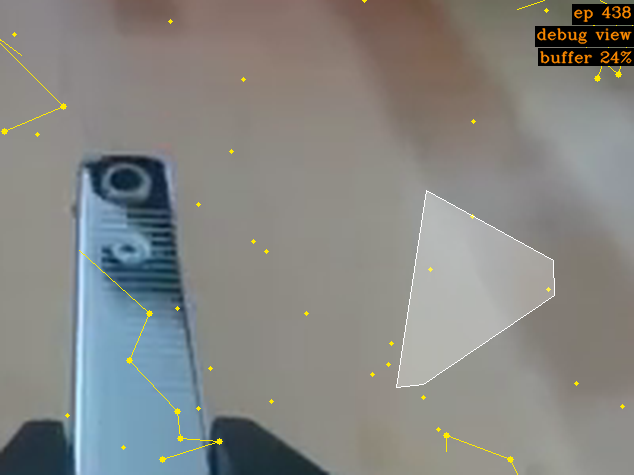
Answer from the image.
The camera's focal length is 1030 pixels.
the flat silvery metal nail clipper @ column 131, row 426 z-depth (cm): 10.2
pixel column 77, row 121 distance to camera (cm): 28.1
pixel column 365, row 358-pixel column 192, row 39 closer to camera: pixel column 365, row 358
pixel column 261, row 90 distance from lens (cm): 31.2
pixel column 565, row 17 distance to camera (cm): 38.0
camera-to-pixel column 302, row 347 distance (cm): 23.8
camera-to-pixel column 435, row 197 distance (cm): 29.1
